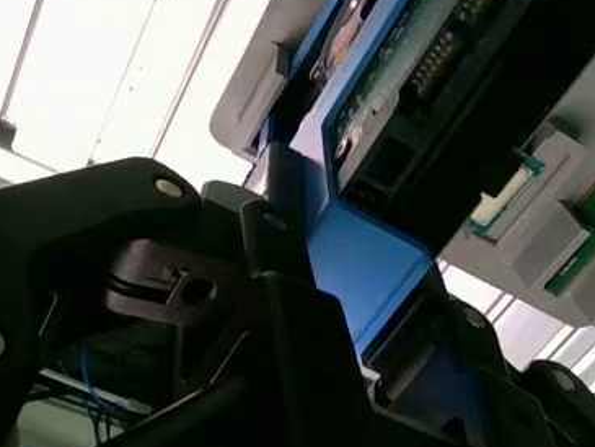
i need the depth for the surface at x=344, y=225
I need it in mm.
120 mm.
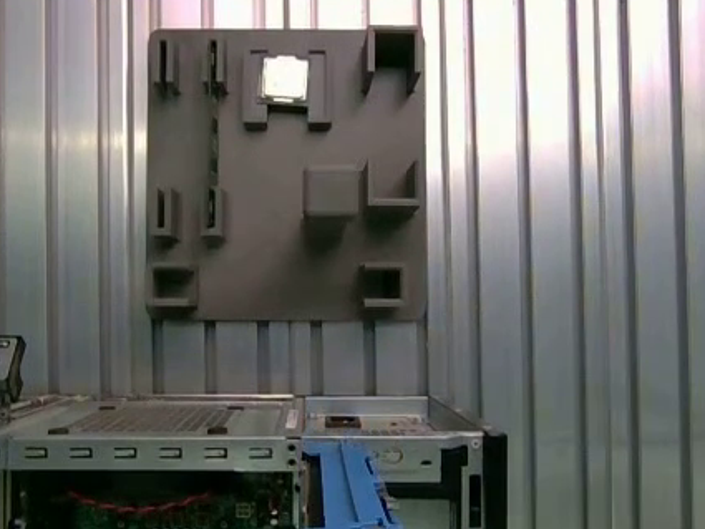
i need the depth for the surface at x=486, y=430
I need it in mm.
329 mm.
